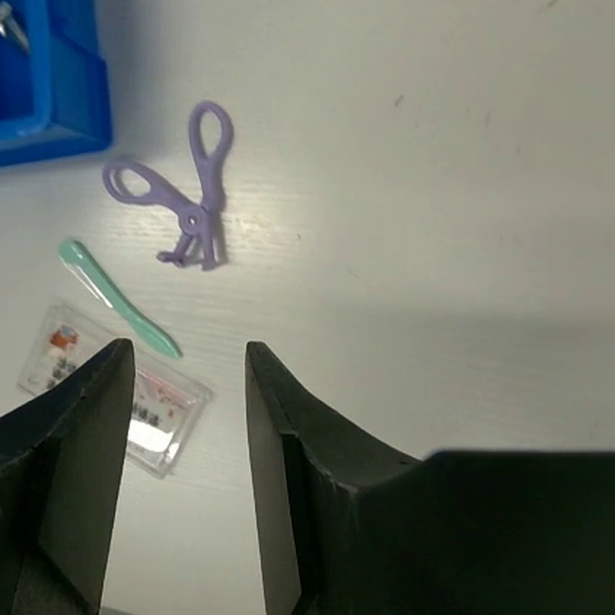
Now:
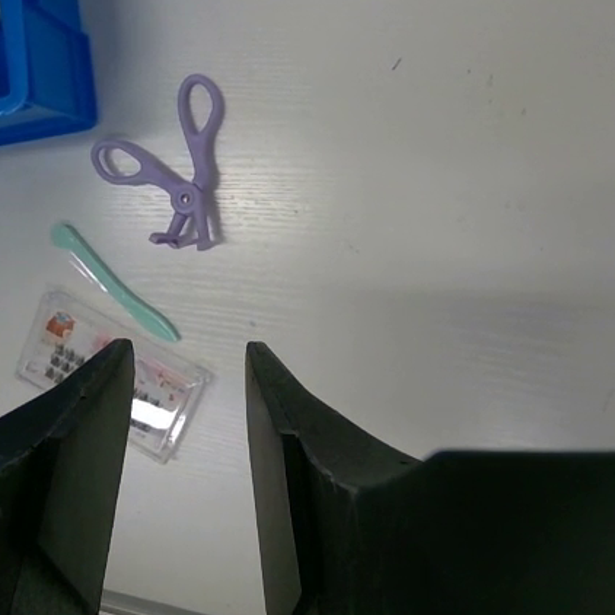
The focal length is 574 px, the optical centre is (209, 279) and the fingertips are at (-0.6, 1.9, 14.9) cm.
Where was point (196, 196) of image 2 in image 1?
[203, 217]
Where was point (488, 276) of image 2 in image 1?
[482, 303]
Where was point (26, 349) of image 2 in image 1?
[29, 361]
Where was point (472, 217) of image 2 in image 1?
[467, 247]
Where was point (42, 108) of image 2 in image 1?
[63, 128]
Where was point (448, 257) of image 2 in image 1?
[443, 284]
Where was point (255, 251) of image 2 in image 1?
[258, 273]
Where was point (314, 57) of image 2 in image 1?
[320, 90]
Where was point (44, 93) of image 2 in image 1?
[65, 115]
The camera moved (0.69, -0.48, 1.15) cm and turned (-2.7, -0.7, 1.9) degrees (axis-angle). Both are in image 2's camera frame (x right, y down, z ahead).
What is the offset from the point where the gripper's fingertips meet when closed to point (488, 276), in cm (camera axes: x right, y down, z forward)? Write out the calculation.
Same point in image 1: (482, 303)
Lens distortion: small
Without the rotation = (482, 303) rotated by (2.7, 0.7, -1.9) degrees = (491, 267)
Shift in y = 267 - 276 = -9 px, too small to triangulate
Depth ≈ 29.6 cm
Right of the camera = (x - centre x) * depth / focal length = (488 - 209) * 29.6 / 574 = 14.4 cm
Down from the camera = (y - centre y) * depth / focal length = (276 - 279) * 29.6 / 574 = -0.2 cm
Offset = (right, down, depth) - fingertips = (14.4, -0.2, 29.6) - (-0.6, 1.9, 14.9) = (15.0, -2.1, 14.7) cm
Between the fingers? no
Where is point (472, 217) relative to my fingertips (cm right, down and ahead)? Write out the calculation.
Same point in image 1: (467, 247)
Lens distortion: small
Without the rotation = (467, 247) rotated by (2.7, 0.7, -1.9) degrees = (475, 211)
Shift in y = 211 - 217 = -6 px, too small to triangulate
Depth ≈ 29.5 cm
Right of the camera = (x - centre x) * depth / focal length = (472 - 209) * 29.5 / 574 = 13.5 cm
Down from the camera = (y - centre y) * depth / focal length = (217 - 279) * 29.5 / 574 = -3.2 cm
Offset = (right, down, depth) - fingertips = (13.5, -3.2, 29.5) - (-0.6, 1.9, 14.9) = (14.1, -5.1, 14.6) cm
Between the fingers? no
